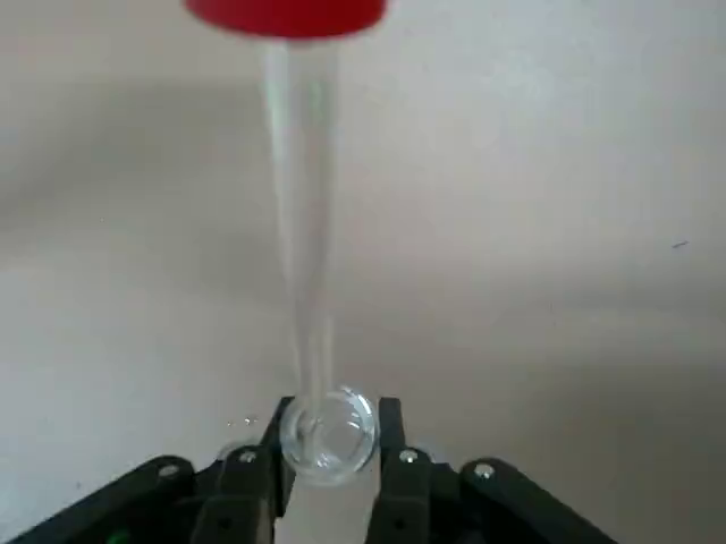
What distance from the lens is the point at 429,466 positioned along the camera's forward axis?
10.5 centimetres

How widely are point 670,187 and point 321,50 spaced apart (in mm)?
264

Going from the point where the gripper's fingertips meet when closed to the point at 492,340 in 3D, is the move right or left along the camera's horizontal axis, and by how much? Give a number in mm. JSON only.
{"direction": "right", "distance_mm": 96}

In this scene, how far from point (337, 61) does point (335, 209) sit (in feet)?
0.390

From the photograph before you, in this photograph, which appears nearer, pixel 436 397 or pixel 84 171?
pixel 436 397

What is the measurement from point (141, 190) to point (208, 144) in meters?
0.060

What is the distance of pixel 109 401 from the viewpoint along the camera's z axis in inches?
11.74

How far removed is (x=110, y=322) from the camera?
30.7cm

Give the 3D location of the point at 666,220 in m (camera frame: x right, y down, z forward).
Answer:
(0.216, -0.042, 0.312)

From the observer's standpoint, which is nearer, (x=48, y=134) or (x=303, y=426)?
(x=303, y=426)

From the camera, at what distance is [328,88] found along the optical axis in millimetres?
327

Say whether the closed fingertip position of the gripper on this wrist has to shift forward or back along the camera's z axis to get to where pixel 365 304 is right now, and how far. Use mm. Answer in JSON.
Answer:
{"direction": "forward", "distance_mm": 150}

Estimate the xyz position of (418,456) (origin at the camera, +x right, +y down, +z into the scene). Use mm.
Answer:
(13, 43, 106)

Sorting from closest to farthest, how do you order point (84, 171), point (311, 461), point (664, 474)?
point (311, 461) → point (664, 474) → point (84, 171)

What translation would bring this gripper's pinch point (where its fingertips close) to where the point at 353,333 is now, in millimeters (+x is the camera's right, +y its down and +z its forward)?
(0, -13, 147)

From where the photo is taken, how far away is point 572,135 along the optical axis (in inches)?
12.75

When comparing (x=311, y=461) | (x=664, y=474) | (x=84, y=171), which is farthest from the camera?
(x=84, y=171)

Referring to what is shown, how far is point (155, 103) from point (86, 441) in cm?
24.9

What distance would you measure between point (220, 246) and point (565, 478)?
282mm

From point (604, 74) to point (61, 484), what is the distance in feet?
1.588

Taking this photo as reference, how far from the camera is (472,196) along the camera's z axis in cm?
31.7

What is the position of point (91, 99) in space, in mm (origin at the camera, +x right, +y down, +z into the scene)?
(-210, -138, 335)

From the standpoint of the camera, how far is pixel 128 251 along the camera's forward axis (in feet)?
1.034

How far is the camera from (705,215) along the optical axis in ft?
1.026

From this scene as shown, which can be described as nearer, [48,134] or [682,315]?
[682,315]

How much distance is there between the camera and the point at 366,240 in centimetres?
31.4

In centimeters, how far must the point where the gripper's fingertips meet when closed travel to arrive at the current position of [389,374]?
14.5
